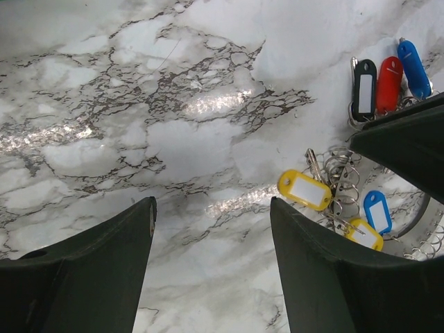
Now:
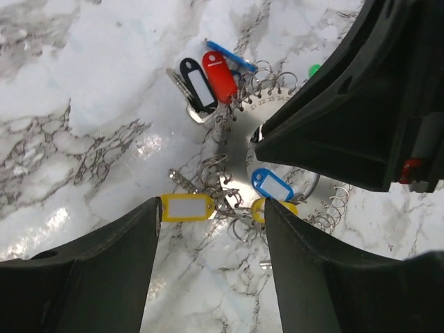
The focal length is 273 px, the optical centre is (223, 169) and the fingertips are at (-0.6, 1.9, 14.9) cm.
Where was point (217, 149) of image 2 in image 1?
[349, 152]
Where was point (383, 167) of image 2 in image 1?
out of view
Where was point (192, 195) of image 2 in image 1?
[317, 182]
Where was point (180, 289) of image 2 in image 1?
[261, 263]
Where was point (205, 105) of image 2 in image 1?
[361, 112]
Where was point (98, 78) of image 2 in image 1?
[295, 34]
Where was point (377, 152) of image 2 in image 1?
out of view
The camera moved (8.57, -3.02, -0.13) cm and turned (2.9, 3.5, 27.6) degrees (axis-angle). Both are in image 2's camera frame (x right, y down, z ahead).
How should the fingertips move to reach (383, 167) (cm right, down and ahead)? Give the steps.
Match in image 1: out of view, so can't triangulate
Depth ≈ 14.8 cm
Right of the camera = (x - centre x) · depth / focal length = (383 - 223) · 14.8 / 273 = 8.7 cm
Down from the camera = (y - centre y) · depth / focal length = (167 - 169) · 14.8 / 273 = -0.1 cm
Offset = (right, down, depth) - fingertips = (8.7, -0.1, 14.8) - (-0.6, 1.9, 14.9) = (9.3, -2.0, -0.1) cm
Would the fingertips close on that exact spot? no
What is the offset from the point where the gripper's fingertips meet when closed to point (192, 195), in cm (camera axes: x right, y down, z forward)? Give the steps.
Match in image 1: (317, 182)
Lens distortion: small
Without the rotation = (317, 182) rotated by (-2.9, -3.5, -27.6) degrees = (298, 155)
Shift in x = 298 - 192 = 106 px
Pixels from centre = 298 - 223 = 75 px
Depth = (focal length · move right - pixels from centre · move ahead) / shift = (273 · 8.57 - 75 · (-0.13)) / 106 = (2339.61 - (-9.75)) / 106 = 2349.36 / 106 = 22.2 cm
Right of the camera = (x - centre x) · depth / focal length = (192 - 223) · 22.2 / 273 = -2.5 cm
Down from the camera = (y - centre y) · depth / focal length = (195 - 169) · 22.2 / 273 = 2.1 cm
Offset = (right, down, depth) - fingertips = (-2.5, 2.1, 22.2) - (-0.6, 1.9, 14.9) = (-1.9, 0.2, 7.3) cm
Would the fingertips close on that exact spot? no
